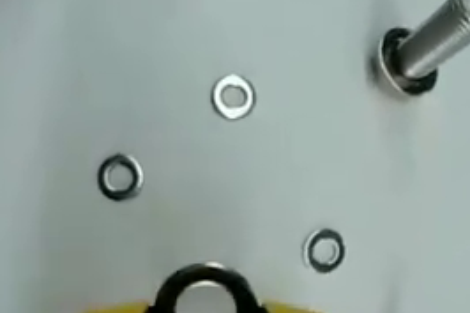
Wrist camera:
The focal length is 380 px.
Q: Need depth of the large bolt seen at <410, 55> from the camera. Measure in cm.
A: Roughly 14.4 cm.
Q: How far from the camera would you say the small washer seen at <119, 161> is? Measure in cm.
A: Approximately 15.7 cm.
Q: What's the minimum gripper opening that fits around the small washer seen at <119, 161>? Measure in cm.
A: My estimate is 1.9 cm.
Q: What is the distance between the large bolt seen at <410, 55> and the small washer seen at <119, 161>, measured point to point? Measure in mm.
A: About 137 mm, straight-line.
